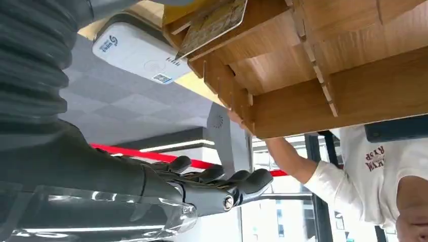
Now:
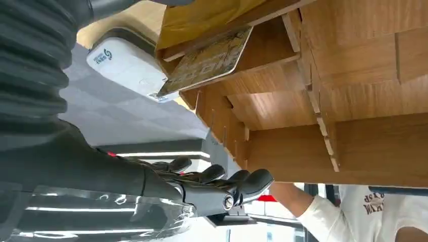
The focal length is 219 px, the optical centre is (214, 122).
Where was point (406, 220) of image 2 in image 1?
[406, 170]
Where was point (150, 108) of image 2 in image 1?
[147, 102]
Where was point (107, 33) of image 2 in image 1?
[111, 19]
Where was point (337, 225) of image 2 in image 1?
[342, 185]
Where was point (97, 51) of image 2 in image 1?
[102, 38]
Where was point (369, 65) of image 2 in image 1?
[353, 13]
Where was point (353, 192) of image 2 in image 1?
[355, 152]
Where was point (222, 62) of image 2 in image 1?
[230, 20]
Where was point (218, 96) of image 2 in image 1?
[221, 65]
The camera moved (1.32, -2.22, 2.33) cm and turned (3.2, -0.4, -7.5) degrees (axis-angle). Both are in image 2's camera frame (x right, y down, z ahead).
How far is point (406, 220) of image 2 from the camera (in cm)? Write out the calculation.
Match in image 1: (406, 170)
Lens distortion: small
With the camera's turn undone = (406, 170) rotated by (-3.2, 0.4, 7.5) degrees = (403, 209)
Shift in y = 209 - 220 = -11 px
Pixels from centre = 209 - 122 = 87 px
Depth = (focal length * move down - pixels from centre * move ahead) / shift = (219 * (-2.22) - 87 * 2.33) / (-11) = (-486.18 - 202.71) / (-11) = -688.89 / (-11) = 62.6 cm
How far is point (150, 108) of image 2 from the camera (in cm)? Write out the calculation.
Match in image 1: (147, 102)
Lens distortion: small
With the camera's turn undone = (147, 102) rotated by (-3.2, 0.4, 7.5) degrees = (151, 106)
Shift in y = 106 - 108 = -2 px, too small to triangulate
Estimated depth ≈ 260.5 cm
